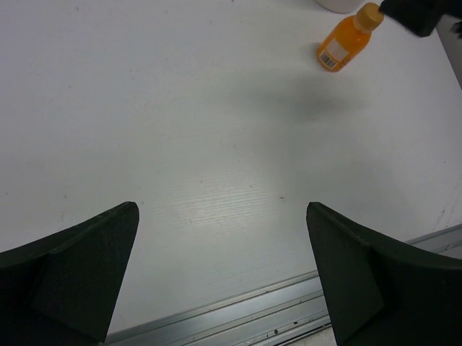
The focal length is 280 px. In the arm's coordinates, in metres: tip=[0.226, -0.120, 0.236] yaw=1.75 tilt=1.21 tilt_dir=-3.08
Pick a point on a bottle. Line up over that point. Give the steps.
Bottle: at (350, 36)
Spot straight below the gripper: (173, 242)
Gap right in the picture ≈ 0.257 m
Gap up in the picture ≈ 0.330 m
Picture right, in the arm's axes = (cos(yaw), sin(yaw)) = (cos(1.75), sin(1.75)) = (-0.178, 0.984)
Picture up, in the arm's axes = (-sin(yaw), cos(yaw)) = (-0.984, -0.178)
Move = gap right × picture right + gap up × picture up = 0.257 × (-0.178, 0.984) + 0.330 × (-0.984, -0.178) = (-0.370, 0.194) m
Target = tip + move = (0.226, -0.120) + (-0.370, 0.194) = (-0.144, 0.074) m
Length of the move = √((-0.370)² + 0.194²) = 0.418 m
Lined up to begin with (within 0.02 m)? 0.418 ≥ 0.02, so no
